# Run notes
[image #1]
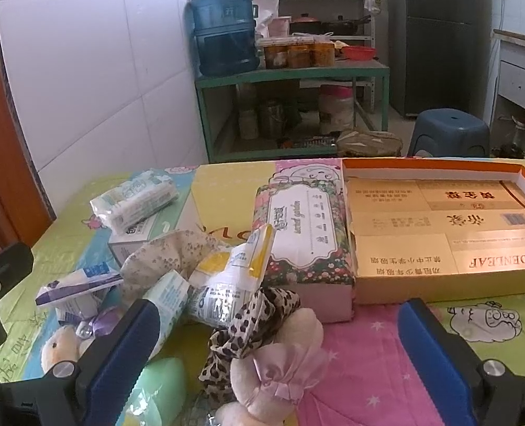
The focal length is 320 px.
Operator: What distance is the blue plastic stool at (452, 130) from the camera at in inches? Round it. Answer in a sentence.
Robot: Measured from the camera, the blue plastic stool at (452, 130) is 39 inches away.
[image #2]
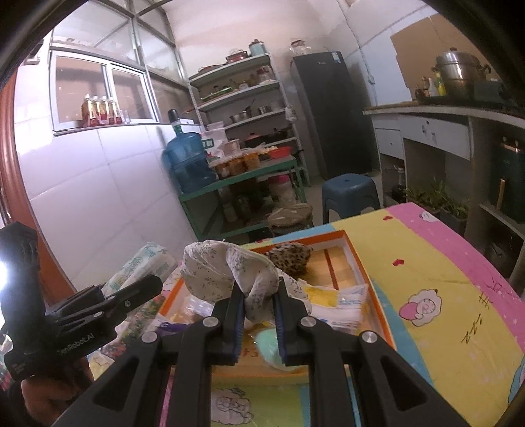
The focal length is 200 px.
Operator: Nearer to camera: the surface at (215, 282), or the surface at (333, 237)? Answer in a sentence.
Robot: Checking the surface at (215, 282) against the surface at (333, 237), the one with less depth is the surface at (215, 282).
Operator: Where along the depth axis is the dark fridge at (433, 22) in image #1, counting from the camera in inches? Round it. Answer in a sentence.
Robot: In camera coordinates, the dark fridge at (433, 22) in image #1 has a depth of 67 inches.
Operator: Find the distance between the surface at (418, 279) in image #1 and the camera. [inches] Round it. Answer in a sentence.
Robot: Measured from the camera, the surface at (418, 279) in image #1 is 9 inches away.
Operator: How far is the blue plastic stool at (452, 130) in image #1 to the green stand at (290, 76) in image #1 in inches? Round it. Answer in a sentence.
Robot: The distance of the blue plastic stool at (452, 130) in image #1 from the green stand at (290, 76) in image #1 is about 26 inches.
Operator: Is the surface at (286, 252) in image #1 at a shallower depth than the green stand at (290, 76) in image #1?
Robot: yes
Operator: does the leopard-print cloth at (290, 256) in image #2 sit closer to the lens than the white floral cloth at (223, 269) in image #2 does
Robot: no
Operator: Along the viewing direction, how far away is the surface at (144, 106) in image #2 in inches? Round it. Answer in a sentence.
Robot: From where the picture was taken, the surface at (144, 106) in image #2 is about 47 inches away.
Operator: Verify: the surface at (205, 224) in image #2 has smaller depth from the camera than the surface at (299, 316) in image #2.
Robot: no
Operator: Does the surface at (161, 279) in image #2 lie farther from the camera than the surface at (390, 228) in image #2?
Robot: no
